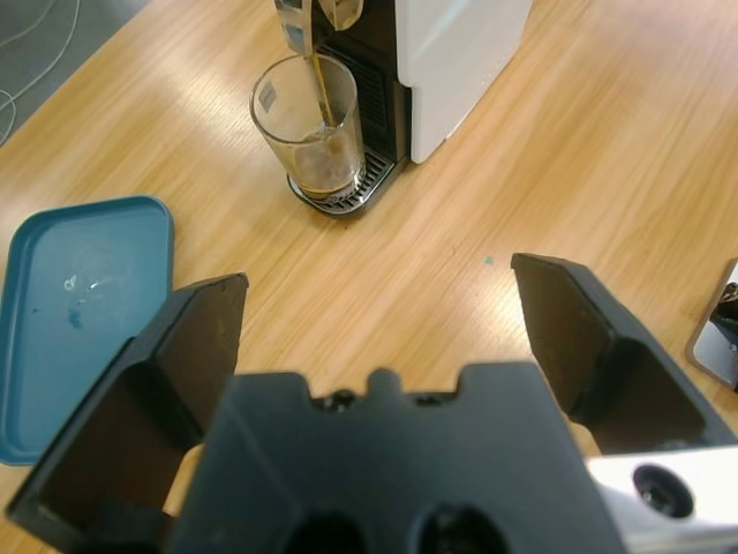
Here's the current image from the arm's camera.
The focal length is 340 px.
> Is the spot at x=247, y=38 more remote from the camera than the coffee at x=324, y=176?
Yes.
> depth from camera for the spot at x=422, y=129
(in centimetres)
28 centimetres.
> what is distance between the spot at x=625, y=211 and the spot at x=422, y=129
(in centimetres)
20 centimetres.
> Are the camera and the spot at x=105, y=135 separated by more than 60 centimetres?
No.
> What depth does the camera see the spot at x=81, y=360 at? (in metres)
0.31 metres.
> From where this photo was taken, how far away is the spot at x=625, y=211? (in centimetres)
31 centimetres.
